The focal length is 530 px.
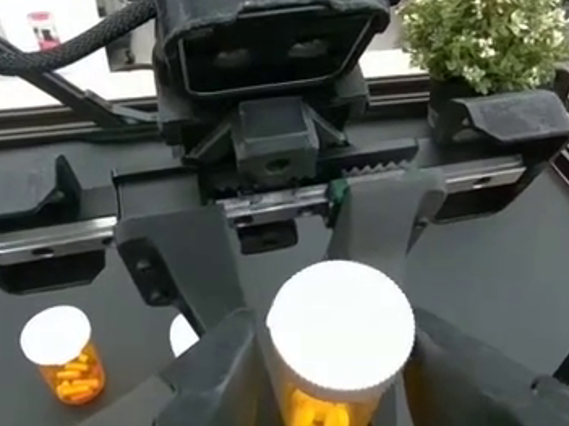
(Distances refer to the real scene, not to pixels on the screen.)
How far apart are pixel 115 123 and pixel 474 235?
0.42 m

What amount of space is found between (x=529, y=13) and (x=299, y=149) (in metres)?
0.46

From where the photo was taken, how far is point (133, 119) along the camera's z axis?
0.63m

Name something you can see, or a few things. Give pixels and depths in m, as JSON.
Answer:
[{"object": "cap", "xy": [339, 324], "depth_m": 0.095}]

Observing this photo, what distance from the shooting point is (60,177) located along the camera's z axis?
139mm

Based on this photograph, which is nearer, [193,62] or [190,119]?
[193,62]

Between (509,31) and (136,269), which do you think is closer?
(136,269)

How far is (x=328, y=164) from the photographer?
15.9 cm

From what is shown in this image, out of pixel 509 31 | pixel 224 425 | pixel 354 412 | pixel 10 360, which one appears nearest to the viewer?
pixel 224 425

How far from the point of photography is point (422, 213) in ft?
0.49

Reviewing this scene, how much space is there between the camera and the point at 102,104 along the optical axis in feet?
2.02

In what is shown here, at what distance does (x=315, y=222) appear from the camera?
1.736 ft

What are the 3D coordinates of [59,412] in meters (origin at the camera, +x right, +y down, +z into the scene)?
(-0.167, 0.148, 0.378)

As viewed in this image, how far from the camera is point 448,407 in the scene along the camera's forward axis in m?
0.08

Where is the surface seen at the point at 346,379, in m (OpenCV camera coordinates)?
(0.011, 0.029, 0.089)

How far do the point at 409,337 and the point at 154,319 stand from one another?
1.241 feet

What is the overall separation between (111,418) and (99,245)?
10.5 cm

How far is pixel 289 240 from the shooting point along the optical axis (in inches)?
7.17
